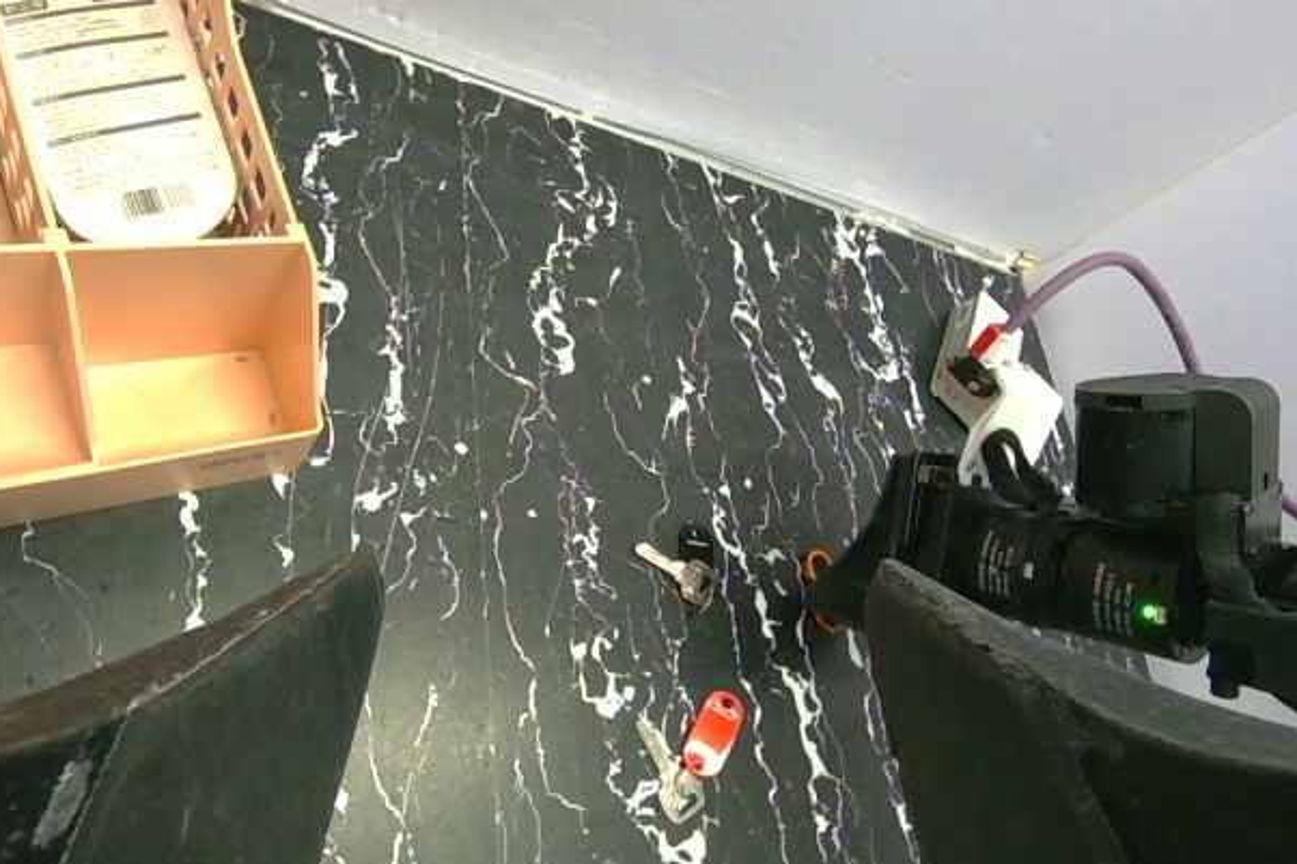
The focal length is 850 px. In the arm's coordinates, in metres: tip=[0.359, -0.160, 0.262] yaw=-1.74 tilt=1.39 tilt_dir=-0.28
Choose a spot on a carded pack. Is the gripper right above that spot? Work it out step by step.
Carded pack: at (117, 89)
Going straight down, the gripper lands at: (289, 759)
Error right in the picture ~ -0.131 m
Error up in the picture ~ 0.257 m
Picture right, in the arm's axes = (cos(yaw), sin(yaw)) = (cos(-1.74), sin(-1.74)) = (-0.168, -0.986)
Picture up, in the arm's axes = (-sin(yaw), cos(yaw)) = (0.986, -0.168)
Move = error right * picture right + error up * picture up = -0.131 * (-0.168, -0.986) + 0.257 * (0.986, -0.168) = (0.275, 0.086) m
Goal = tip + move = (0.359, -0.160) + (0.275, 0.086) = (0.634, -0.074) m
Distance to move = sqrt(0.275**2 + 0.086**2) = 0.288 m
Lined up (within 0.02 m)? 0.288 >= 0.02, so no
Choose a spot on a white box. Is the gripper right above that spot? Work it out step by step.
White box: at (998, 365)
Going straight down, the gripper lands at: (289, 759)
Error right in the picture ~ 0.281 m
Error up in the picture ~ 0.202 m
Picture right, in the arm's axes = (cos(yaw), sin(yaw)) = (cos(-1.74), sin(-1.74)) = (-0.168, -0.986)
Picture up, in the arm's axes = (-sin(yaw), cos(yaw)) = (0.986, -0.168)
Move = error right * picture right + error up * picture up = 0.281 * (-0.168, -0.986) + 0.202 * (0.986, -0.168) = (0.152, -0.311) m
Goal = tip + move = (0.359, -0.160) + (0.152, -0.311) = (0.511, -0.471) m
Distance to move = sqrt(0.152**2 + (-0.311)**2) = 0.346 m
Lined up (within 0.02 m)? 0.346 >= 0.02, so no
